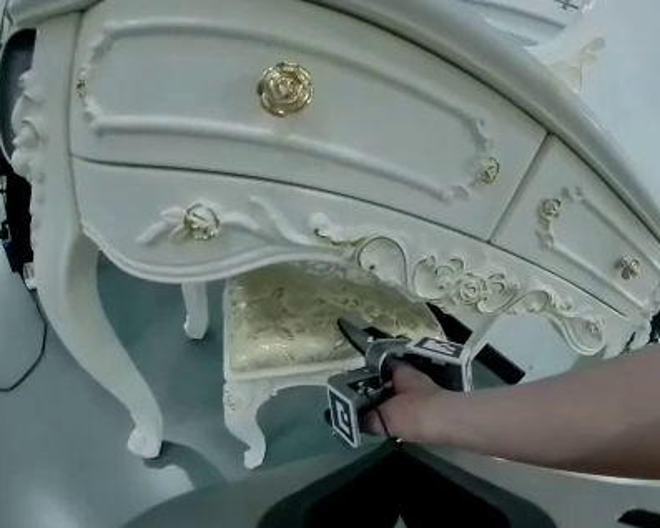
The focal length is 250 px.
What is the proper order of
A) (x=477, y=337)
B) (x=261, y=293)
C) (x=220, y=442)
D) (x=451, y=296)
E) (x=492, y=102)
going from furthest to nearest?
(x=477, y=337), (x=220, y=442), (x=261, y=293), (x=451, y=296), (x=492, y=102)

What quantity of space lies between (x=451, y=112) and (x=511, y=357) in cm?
104.9

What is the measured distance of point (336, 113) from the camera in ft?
0.519

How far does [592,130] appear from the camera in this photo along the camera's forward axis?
0.131m

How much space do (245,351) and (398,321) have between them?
216 millimetres

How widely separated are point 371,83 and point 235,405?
359 mm

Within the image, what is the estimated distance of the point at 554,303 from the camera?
22.4 centimetres

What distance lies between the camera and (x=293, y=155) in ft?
0.552

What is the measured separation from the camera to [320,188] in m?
0.185

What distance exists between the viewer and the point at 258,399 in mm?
296

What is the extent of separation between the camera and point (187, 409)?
0.556 metres

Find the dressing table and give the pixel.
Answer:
(306, 145)

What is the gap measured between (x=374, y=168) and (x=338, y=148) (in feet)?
0.095

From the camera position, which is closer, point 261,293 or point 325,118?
point 325,118

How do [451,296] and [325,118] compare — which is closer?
[325,118]

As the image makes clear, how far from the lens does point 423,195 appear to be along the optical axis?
188 millimetres

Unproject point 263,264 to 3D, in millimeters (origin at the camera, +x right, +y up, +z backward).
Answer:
(-51, 0, -202)

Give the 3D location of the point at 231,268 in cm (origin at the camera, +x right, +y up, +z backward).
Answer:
(-7.5, -0.2, -20.0)
